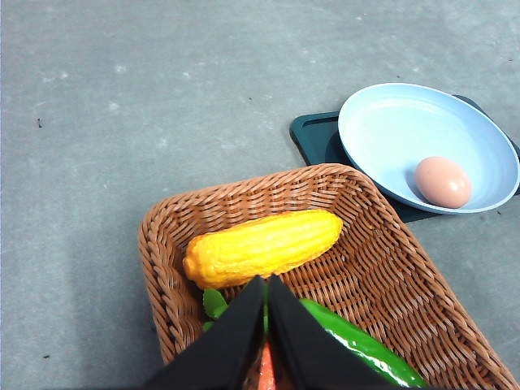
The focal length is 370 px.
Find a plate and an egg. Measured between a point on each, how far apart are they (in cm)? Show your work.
Plate: pixel (394, 125), depth ≈ 47.2 cm
Egg: pixel (443, 182), depth ≈ 37.8 cm
Offset in the image plane ≈ 7.8 cm
Depth offset = 47.2 - 37.8 = 9.4 cm
Total distance = sqrt(offset in the image plane^2 + depth offset^2) = sqrt(7.8^2 + 9.4^2) = 12.2 cm
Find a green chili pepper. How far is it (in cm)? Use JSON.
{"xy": [374, 353], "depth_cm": 25.3}
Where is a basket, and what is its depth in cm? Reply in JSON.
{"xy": [376, 278], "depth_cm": 30.8}
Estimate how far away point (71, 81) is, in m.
0.45
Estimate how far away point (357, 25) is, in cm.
63.5
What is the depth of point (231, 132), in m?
0.43
